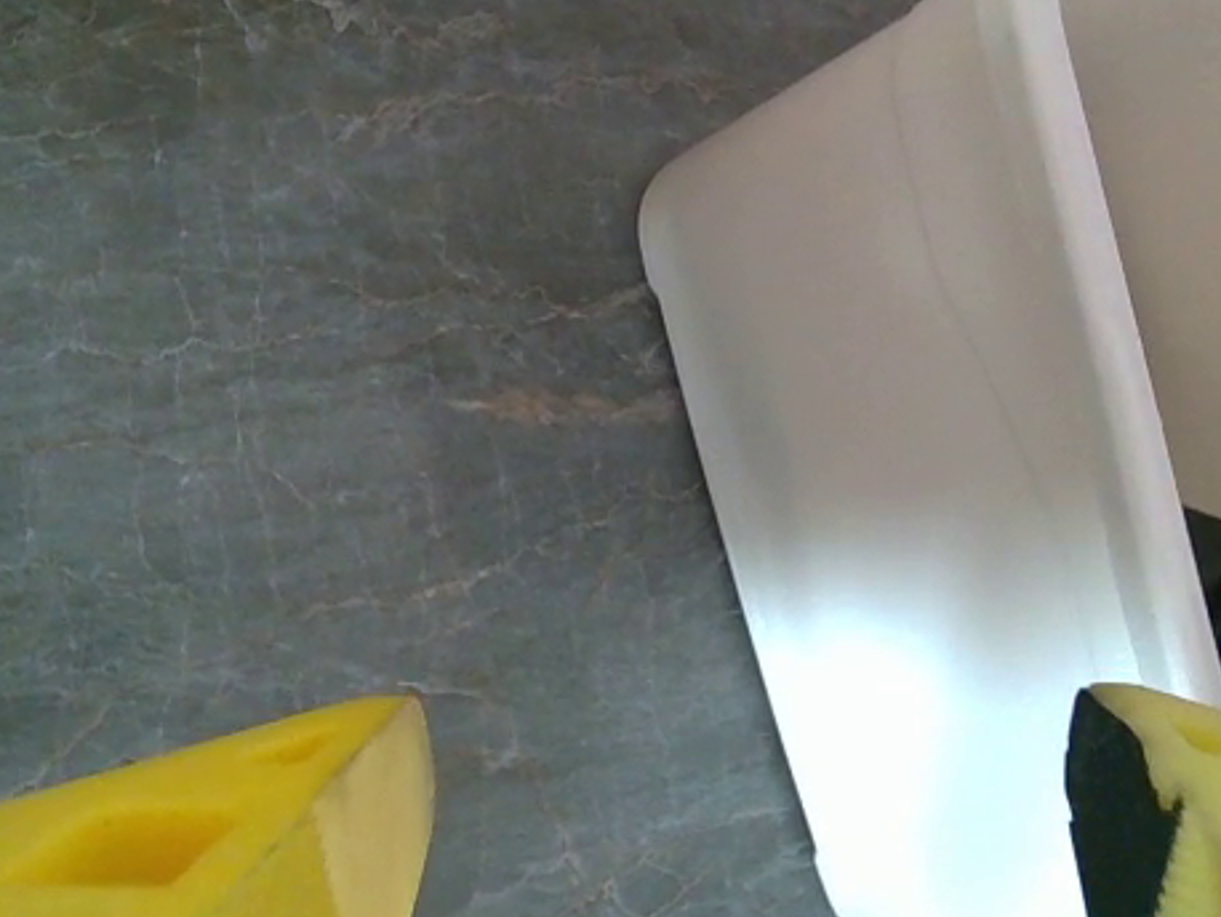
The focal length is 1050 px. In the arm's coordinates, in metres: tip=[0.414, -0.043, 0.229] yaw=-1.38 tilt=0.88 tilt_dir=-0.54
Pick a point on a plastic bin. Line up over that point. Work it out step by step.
Plastic bin: at (1137, 225)
Spot straight below the gripper: (218, 609)
Offset right in the picture ≈ 0.309 m
Offset up in the picture ≈ 0.135 m
Picture right, in the arm's axes = (cos(yaw), sin(yaw)) = (cos(-1.38), sin(-1.38)) = (0.190, -0.982)
Picture up, in the arm's axes = (-sin(yaw), cos(yaw)) = (0.982, 0.190)
Move = offset right × picture right + offset up × picture up = 0.309 × (0.190, -0.982) + 0.135 × (0.982, 0.190) = (0.191, -0.278) m
Goal = tip + move = (0.414, -0.043) + (0.191, -0.278) = (0.605, -0.321) m
Length of the move = √(0.191² + (-0.278)²) = 0.337 m
Lined up already (within 0.02 m)? 0.337 ≥ 0.02, so no
